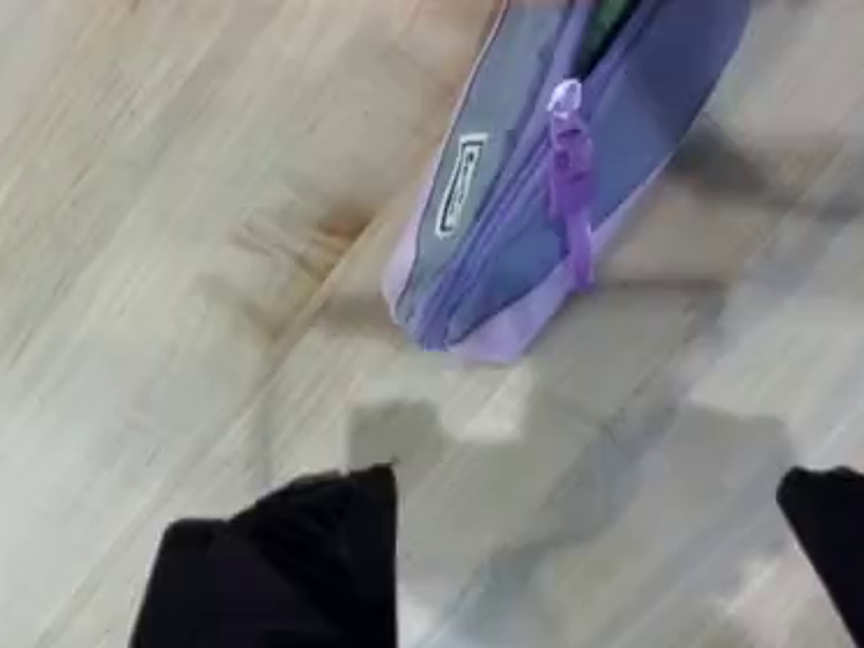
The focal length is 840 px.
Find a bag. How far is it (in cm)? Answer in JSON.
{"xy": [594, 79], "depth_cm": 27.3}
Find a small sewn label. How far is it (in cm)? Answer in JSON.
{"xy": [476, 140], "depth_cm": 29.8}
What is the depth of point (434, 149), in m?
0.372
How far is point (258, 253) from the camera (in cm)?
38.4
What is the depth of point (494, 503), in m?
0.381
